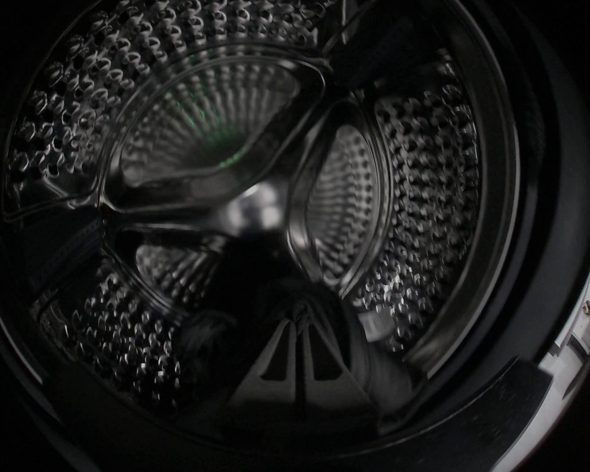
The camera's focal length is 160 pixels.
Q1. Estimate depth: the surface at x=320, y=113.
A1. 191 millimeters or so.

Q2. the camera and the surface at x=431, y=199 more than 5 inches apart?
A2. yes

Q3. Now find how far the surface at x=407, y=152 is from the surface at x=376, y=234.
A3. Roughly 165 millimeters in a straight line.

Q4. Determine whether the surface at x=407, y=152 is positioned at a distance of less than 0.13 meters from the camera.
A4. no

